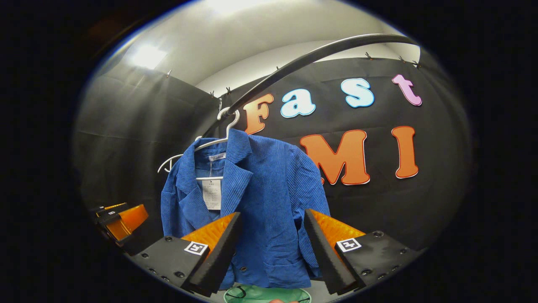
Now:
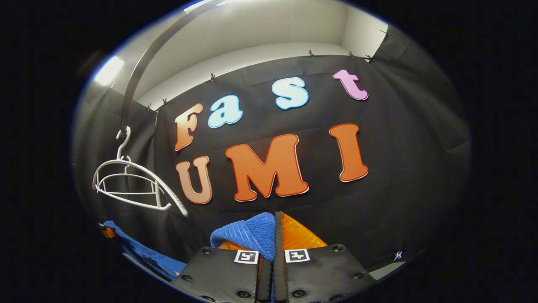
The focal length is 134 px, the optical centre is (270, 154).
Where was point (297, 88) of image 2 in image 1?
[363, 88]
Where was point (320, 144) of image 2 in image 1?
[383, 142]
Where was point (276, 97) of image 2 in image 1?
[346, 95]
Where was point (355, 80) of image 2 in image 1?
[410, 85]
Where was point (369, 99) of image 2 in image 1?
[422, 105]
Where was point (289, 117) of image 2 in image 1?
[358, 115]
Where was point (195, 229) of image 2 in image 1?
hidden
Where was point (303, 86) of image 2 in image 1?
[368, 88]
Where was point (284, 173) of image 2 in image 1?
[352, 164]
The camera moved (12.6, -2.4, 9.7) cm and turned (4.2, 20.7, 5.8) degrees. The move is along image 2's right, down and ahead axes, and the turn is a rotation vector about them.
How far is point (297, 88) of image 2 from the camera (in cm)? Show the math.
Same point in image 1: (363, 88)
Lens distortion: too large to triangulate
Depth by eye ≈ 65.9 cm
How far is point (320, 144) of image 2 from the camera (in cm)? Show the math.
Same point in image 1: (383, 142)
Lens distortion: too large to triangulate
Depth by eye ≈ 58.8 cm
